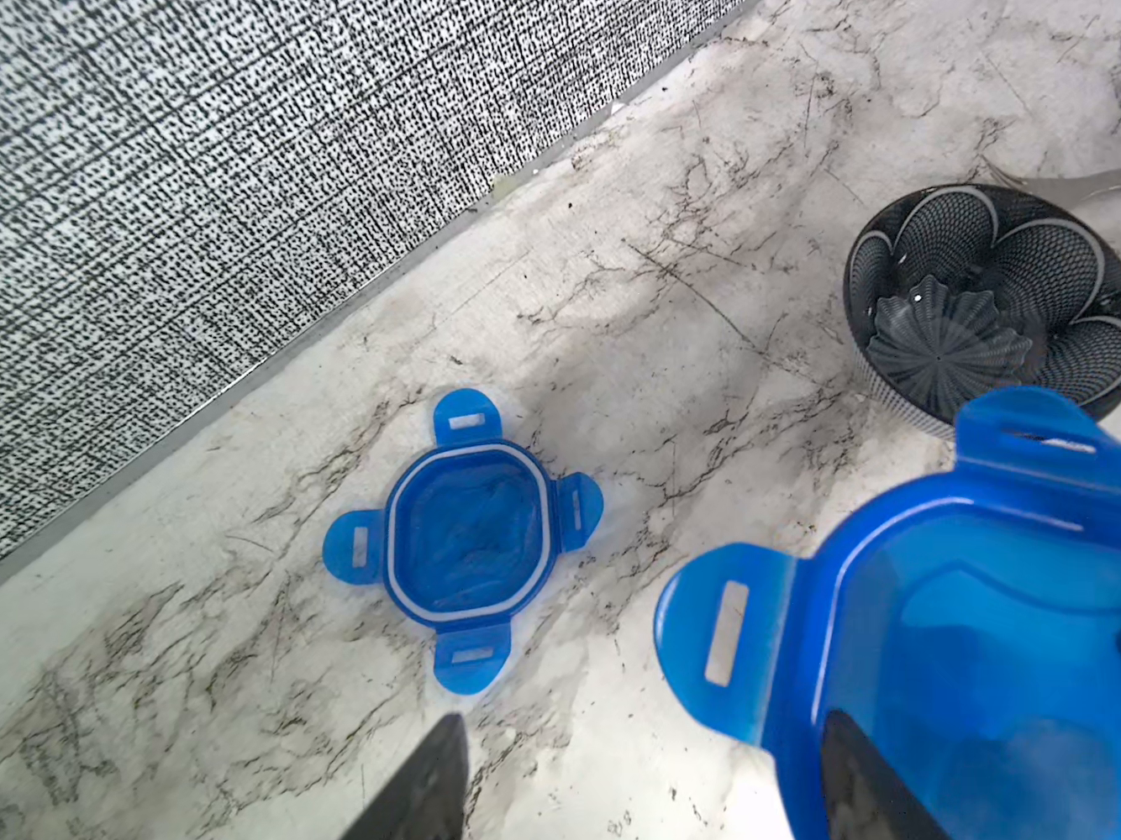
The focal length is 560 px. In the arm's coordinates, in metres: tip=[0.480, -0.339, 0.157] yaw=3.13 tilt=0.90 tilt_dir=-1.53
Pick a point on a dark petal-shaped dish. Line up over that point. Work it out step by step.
Dark petal-shaped dish: pixel (992, 317)
Spot straight below the gripper: (651, 713)
Gap right in the picture ≈ 0.157 m
Gap up in the picture ≈ 0.152 m
Picture right, in the arm's axes = (cos(yaw), sin(yaw)) = (cos(3.13), sin(3.13)) = (-1.000, 0.012)
Picture up, in the arm's axes = (-sin(yaw), cos(yaw)) = (-0.012, -1.000)
Move = gap right × picture right + gap up × picture up = 0.157 × (-1.000, 0.012) + 0.152 × (-0.012, -1.000) = (-0.159, -0.150) m
New position = tip + move = (0.480, -0.339) + (-0.159, -0.150) = (0.321, -0.489) m
Distance to move = √((-0.159)² + (-0.150)²) = 0.219 m
Lined up before the move (within 0.02 m)? 0.219 ≥ 0.02, so no
